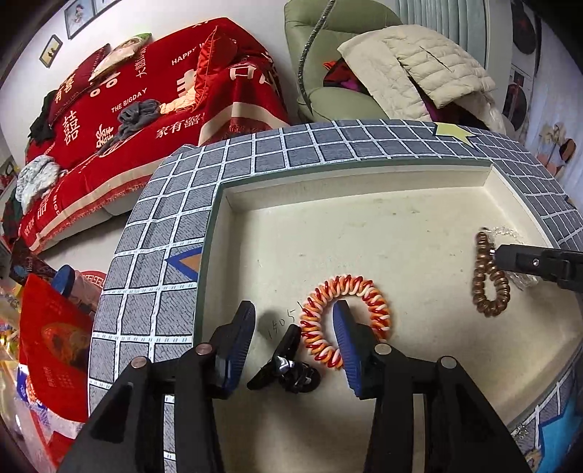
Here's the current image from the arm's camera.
### What is the distance between the spot at pixel 192,389 and the spot at pixel 348,137, measured point to point? (in meters)
0.303 m.

### How far from the camera would you say the spot at pixel 426,338 is? (in meters)
0.112 m.

### Compute the depth of the spot at pixel 192,389 in camera coordinates. (in meters)
0.055 m.

